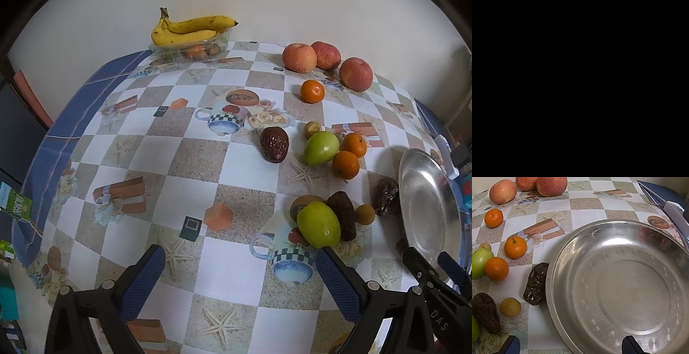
**closest to cam between the pear at (478, 263) and the bowl at (616, 337)?**
bowl

**Would you say the surface at (484, 251) or the surface at (575, 329) is farther from the camera?**
surface at (484, 251)

**Please report the distance between the lens and the surface at (591, 290). (in metres) Digits only.**
0.198

**What's the distance between the surface at (476, 279) and the bowl at (616, 337)? (in metres) Digits only.**
0.221

